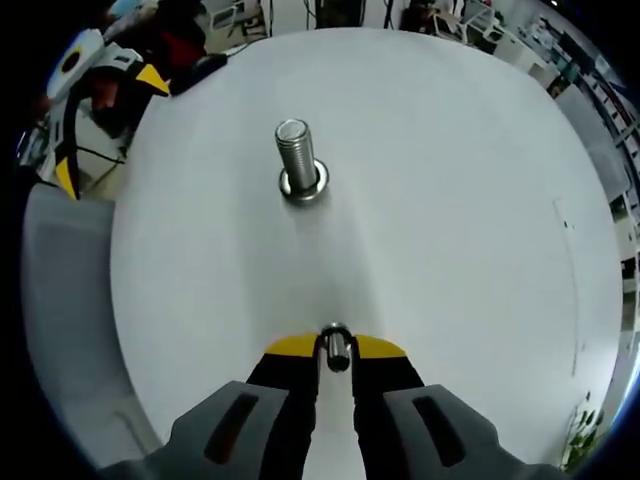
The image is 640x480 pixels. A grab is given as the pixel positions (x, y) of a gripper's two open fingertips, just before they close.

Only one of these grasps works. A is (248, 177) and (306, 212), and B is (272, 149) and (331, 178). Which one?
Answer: B

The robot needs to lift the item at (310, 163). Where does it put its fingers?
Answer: [[267, 170], [330, 155]]

